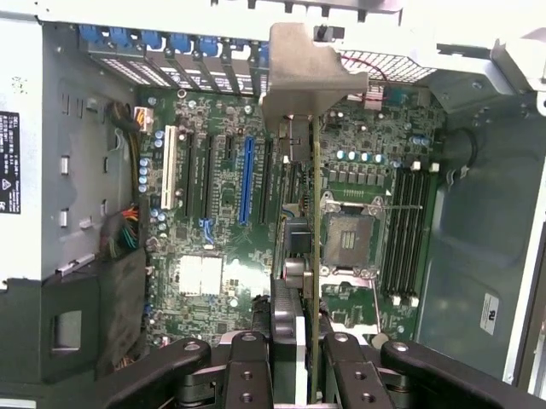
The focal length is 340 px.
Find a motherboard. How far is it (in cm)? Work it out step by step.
Location: (218, 181)
Opposite edges: (149, 217), (431, 217)
Size in the image = 431 - 149 = 282 px
Real size: about 30.6 cm
Distance = focal length * real size / size in the image = 340 * 30.6 / 282 = 36.9 cm
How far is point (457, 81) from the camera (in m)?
0.260
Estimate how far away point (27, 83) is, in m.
0.204
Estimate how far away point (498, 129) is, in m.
0.271
